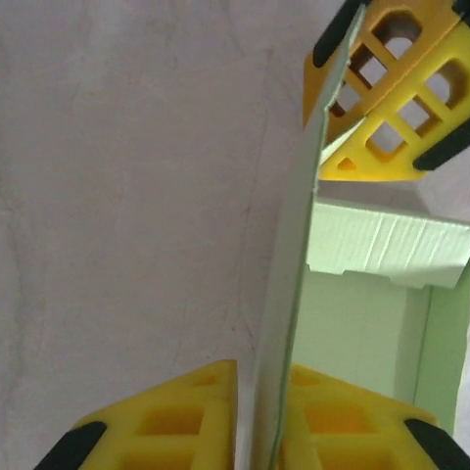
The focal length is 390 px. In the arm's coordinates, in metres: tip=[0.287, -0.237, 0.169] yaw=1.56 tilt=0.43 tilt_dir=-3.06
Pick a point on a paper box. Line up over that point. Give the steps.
Paper box: pixel (369, 294)
Spot straight below the gripper: (260, 285)
Gap right in the image ≈ 0.067 m
Gap up in the image ≈ -0.005 m
Image right, in the arm's axes = (cos(yaw), sin(yaw)) = (cos(1.56), sin(1.56)) = (0.011, 1.000)
Image up, in the arm's axes = (-sin(yaw), cos(yaw)) = (-1.000, 0.011)
Move = gap right × image right + gap up × image up = 0.067 × (0.011, 1.000) + (-0.005) × (-1.000, 0.011) = (0.006, 0.067) m
Target = tip + move = (0.287, -0.237) + (0.006, 0.067) = (0.293, -0.170) m
Distance to move = √(0.006² + 0.067²) = 0.067 m
Lined up already (within 0.02 m)? 0.067 ≥ 0.02, so no
